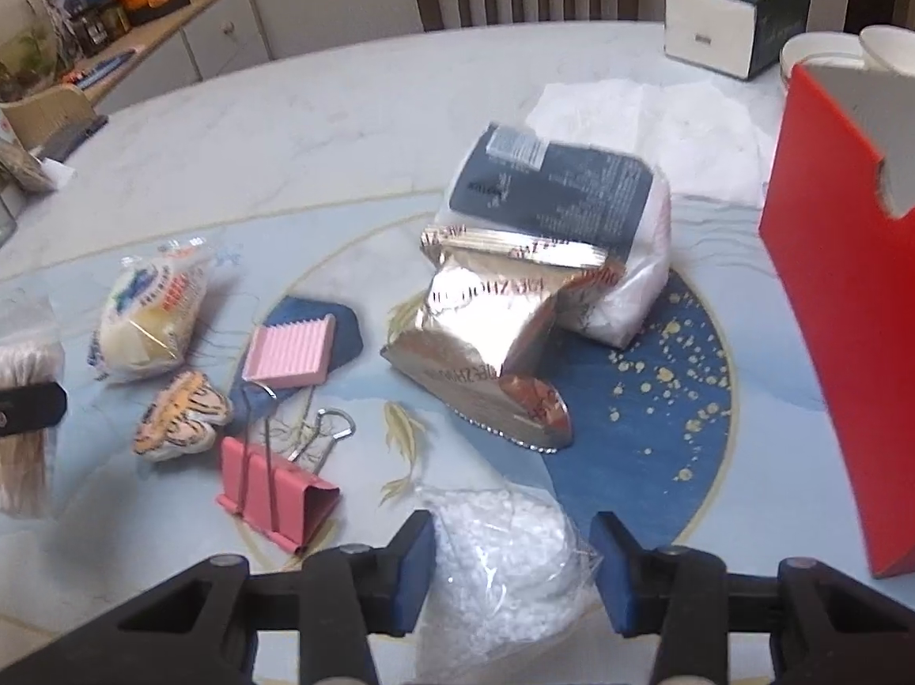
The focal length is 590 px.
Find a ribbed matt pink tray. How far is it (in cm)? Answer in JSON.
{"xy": [285, 355], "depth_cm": 28.3}
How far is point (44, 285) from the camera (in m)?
0.371
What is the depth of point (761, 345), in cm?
26.6
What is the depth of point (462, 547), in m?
0.128
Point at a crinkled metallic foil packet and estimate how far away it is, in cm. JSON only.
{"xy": [474, 340], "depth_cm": 23.2}
